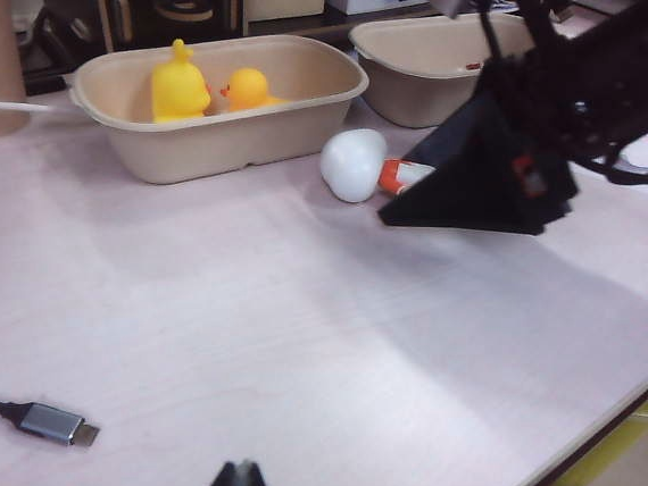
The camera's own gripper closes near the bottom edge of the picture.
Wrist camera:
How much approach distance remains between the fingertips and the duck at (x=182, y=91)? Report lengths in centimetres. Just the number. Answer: 28.7
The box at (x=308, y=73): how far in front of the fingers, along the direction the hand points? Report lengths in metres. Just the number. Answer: 0.351
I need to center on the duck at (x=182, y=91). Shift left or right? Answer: left
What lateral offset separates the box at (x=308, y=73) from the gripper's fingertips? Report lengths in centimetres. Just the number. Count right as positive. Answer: +1.7
